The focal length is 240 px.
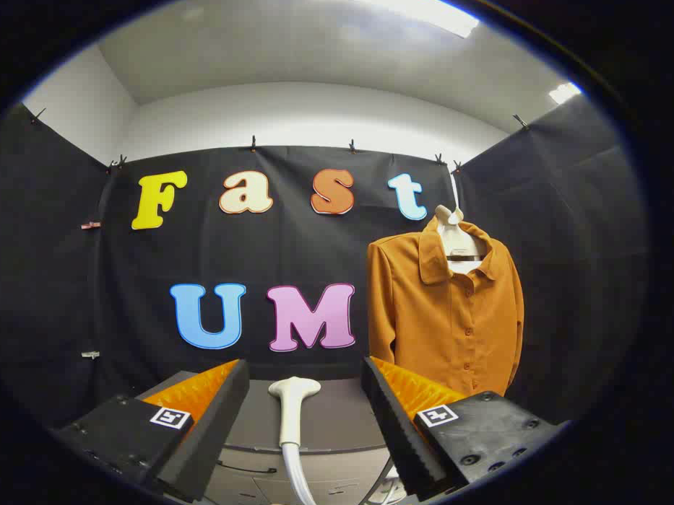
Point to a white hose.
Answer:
(297, 475)

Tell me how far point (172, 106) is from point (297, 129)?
38.17 inches

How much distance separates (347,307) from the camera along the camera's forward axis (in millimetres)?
927

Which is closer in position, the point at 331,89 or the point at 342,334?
the point at 342,334

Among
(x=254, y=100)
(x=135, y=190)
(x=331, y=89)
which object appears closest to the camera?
(x=135, y=190)

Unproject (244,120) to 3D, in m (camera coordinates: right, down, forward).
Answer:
(-0.489, -0.874, 1.062)

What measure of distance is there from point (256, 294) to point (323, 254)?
1.067 feet

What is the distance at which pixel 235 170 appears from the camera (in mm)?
948

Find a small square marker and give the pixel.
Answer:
(170, 416)

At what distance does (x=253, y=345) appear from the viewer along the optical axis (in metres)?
0.817

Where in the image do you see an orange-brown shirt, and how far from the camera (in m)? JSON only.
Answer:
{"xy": [446, 318], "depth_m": 0.433}

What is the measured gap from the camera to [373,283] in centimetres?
46.2

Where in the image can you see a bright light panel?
[417, 8]

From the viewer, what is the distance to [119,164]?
78.6 centimetres

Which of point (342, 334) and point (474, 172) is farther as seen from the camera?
point (474, 172)

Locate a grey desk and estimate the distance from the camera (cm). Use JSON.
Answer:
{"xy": [331, 418], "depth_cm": 34.1}

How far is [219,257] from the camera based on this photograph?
0.860 metres

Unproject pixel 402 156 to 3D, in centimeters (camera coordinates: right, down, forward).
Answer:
(38.3, -61.8, 119.3)

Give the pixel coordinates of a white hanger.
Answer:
(456, 239)

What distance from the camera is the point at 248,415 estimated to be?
334 millimetres

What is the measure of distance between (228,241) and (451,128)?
180.7 cm

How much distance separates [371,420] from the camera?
1.066ft

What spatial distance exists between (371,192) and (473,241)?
0.666 m
